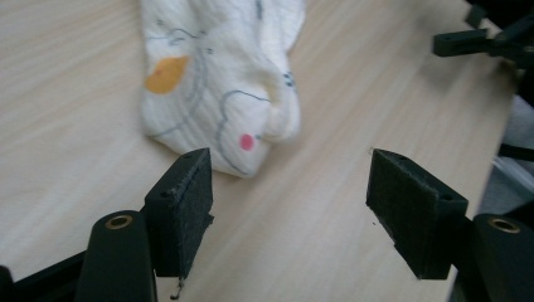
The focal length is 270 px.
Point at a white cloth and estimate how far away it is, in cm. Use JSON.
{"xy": [219, 105], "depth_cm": 14.8}
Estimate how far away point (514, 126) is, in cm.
136.3
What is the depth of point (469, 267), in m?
0.063
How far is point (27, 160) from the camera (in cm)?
14.7
